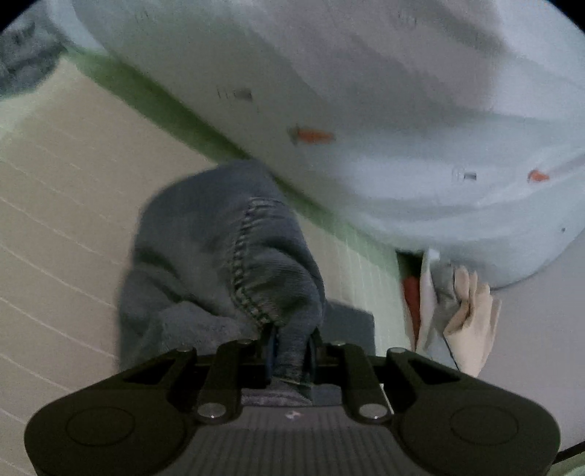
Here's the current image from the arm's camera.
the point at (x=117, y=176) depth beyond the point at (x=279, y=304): 12 cm
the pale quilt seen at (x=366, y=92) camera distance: 28 cm
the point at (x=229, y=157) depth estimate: 41 cm
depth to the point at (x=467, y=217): 43 cm
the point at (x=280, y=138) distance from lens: 37 cm
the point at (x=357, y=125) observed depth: 33 cm
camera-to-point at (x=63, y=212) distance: 19 cm
